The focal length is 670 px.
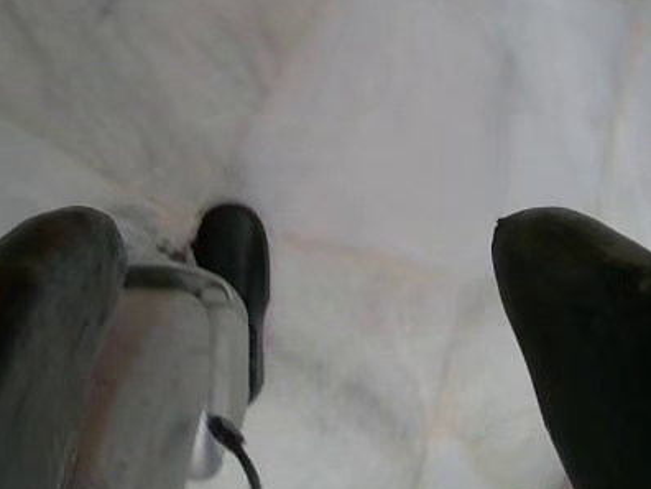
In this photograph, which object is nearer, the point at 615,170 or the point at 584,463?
the point at 584,463

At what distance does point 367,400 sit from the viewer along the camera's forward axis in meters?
0.683

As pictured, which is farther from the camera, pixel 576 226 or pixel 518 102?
pixel 518 102

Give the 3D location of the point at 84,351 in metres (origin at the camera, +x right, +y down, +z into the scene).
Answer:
(-0.032, 0.014, 0.088)

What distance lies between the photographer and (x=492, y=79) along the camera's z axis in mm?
635

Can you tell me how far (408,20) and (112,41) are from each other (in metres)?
0.283

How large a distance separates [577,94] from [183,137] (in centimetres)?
38.1

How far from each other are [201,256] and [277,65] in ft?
0.642

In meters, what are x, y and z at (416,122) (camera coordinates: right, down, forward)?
(0.086, -0.118, 0.636)

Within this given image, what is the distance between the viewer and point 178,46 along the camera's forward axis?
0.609m

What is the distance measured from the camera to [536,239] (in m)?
0.095

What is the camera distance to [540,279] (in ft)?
0.298

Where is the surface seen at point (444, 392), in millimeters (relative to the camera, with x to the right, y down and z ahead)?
(117, 146, 687)

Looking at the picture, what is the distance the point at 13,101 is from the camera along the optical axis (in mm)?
609

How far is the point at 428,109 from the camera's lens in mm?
635

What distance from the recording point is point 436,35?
62.4cm

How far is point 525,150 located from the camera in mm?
648

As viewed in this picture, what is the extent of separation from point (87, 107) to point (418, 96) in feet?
1.044

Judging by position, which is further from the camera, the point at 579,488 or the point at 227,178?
the point at 227,178

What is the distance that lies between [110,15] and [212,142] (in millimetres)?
155

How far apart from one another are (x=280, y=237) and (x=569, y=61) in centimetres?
32.4
